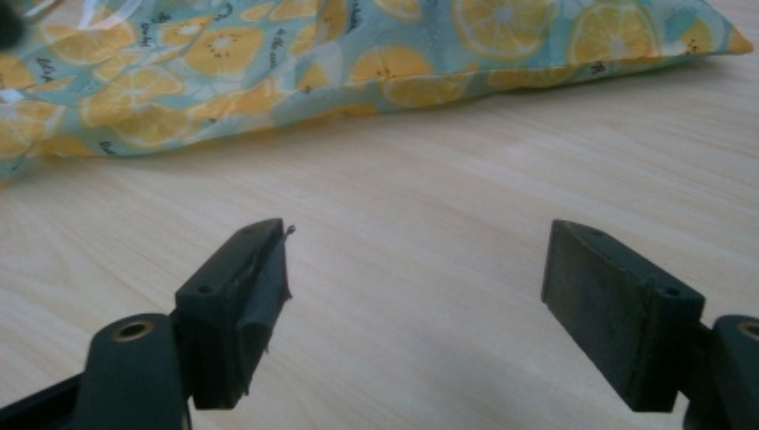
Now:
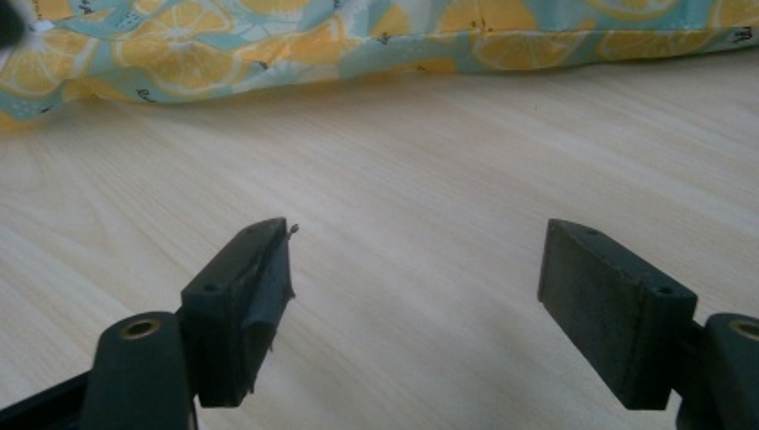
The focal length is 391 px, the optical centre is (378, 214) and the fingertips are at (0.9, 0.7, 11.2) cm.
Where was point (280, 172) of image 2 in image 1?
[227, 207]
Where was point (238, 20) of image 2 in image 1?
[189, 82]
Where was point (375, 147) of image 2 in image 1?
[308, 180]
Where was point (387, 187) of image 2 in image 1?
[320, 211]
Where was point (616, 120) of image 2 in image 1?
[511, 143]
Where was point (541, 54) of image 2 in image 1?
[440, 92]
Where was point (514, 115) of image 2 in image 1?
[426, 144]
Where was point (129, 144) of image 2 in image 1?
[90, 192]
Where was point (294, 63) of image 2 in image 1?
[235, 115]
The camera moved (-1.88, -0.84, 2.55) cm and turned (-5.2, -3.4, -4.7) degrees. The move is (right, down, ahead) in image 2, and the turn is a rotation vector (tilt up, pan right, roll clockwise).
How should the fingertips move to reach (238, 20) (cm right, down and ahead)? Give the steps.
Same point in image 1: (189, 82)
Lens distortion: small, but there's too little parallax to triangulate reliably
Estimated depth ~ 17.5 cm
Right of the camera = (x - centre x) * depth / focal length = (238 - 378) * 17.5 / 391 = -6.3 cm
Down from the camera = (y - centre y) * depth / focal length = (20 - 214) * 17.5 / 391 = -8.7 cm
From the fingertips = (right, down, depth) - fingertips = (-6.3, -8.7, 17.5) - (0.9, 0.7, 11.2) = (-7.2, -9.4, 6.3) cm
Between the fingers? no
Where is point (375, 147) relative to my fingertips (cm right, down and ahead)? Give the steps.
Same point in image 1: (308, 180)
Lens distortion: small
Corrected for the turn = (308, 180) rotated by (5.2, 3.4, 4.7) degrees = (335, 140)
Shift in x = 335 - 375 = -40 px
Pixels from centre = 335 - 378 = -43 px
Depth = (focal length * move right - pixels from centre * move ahead) / shift = (391 * (-1.88) - (-43) * 2.55) / (-40) = (-735.08 - (-109.65)) / (-40) = -625.43 / (-40) = 15.6 cm
Right of the camera = (x - centre x) * depth / focal length = (375 - 378) * 15.6 / 391 = -0.1 cm
Down from the camera = (y - centre y) * depth / focal length = (147 - 214) * 15.6 / 391 = -2.7 cm
From the fingertips = (right, down, depth) - fingertips = (-0.1, -2.7, 15.6) - (0.9, 0.7, 11.2) = (-1.0, -3.4, 4.4) cm
Between the fingers? no
